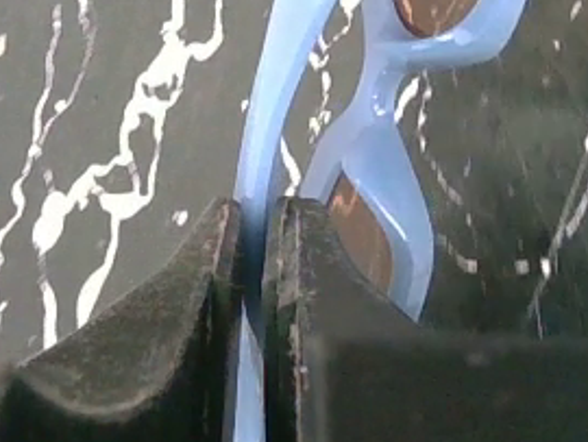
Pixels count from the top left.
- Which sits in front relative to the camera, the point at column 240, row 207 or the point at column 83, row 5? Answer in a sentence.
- That's the point at column 240, row 207.
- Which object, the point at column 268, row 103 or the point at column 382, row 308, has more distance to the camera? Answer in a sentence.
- The point at column 268, row 103 is further.
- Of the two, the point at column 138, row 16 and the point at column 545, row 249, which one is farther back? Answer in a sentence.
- The point at column 138, row 16 is the farther one.
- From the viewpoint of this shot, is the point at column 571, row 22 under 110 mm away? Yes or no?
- No.
